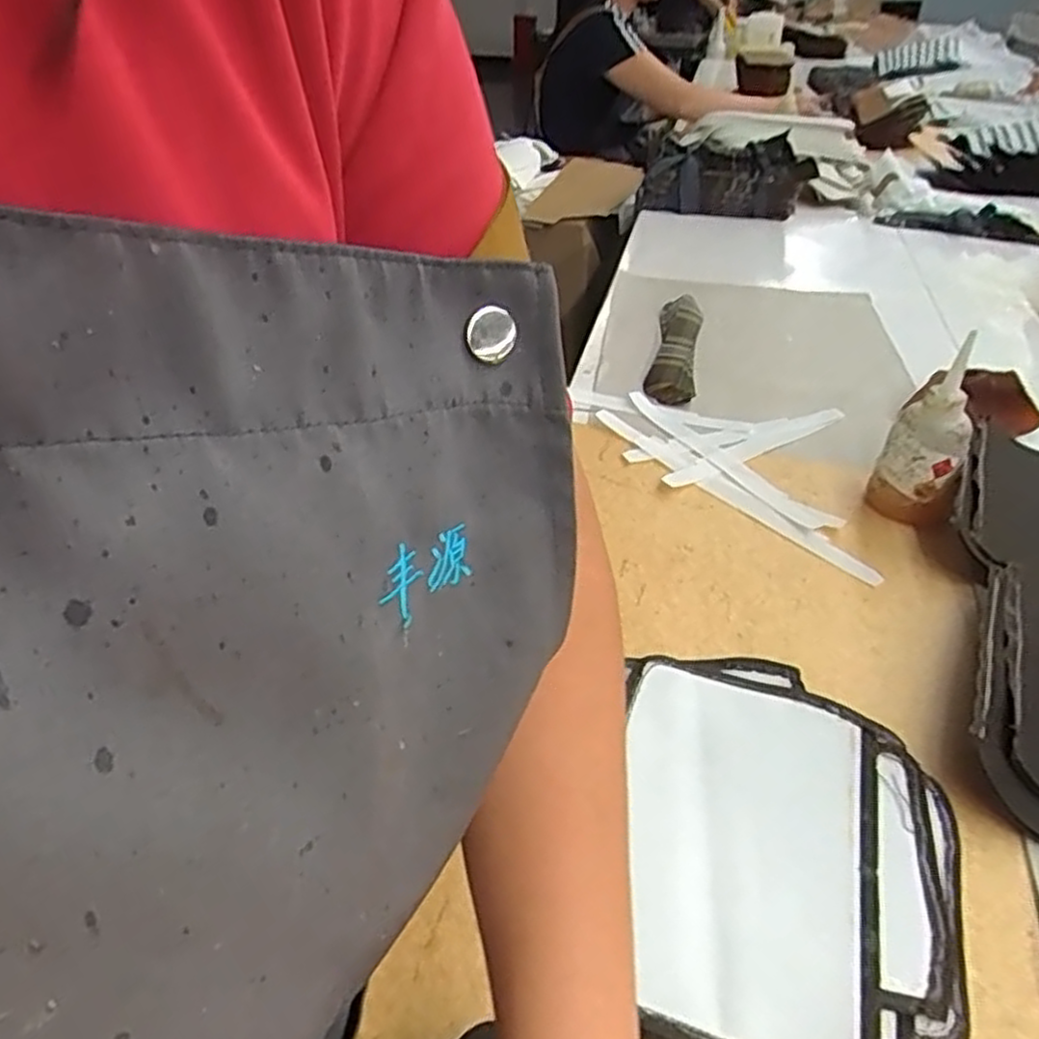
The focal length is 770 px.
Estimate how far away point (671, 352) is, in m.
0.926
